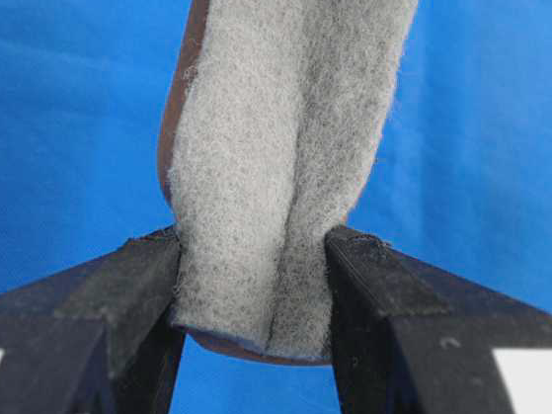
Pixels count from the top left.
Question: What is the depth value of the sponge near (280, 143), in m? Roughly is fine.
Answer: I'd say 0.13 m.

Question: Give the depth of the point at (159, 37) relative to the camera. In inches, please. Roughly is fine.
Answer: 12 in or so.

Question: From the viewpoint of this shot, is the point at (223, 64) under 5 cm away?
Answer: no

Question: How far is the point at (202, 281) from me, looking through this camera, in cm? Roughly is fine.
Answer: It's about 12 cm away.

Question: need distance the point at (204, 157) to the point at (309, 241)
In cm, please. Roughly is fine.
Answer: That's roughly 3 cm.

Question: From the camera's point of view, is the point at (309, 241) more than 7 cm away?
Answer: yes

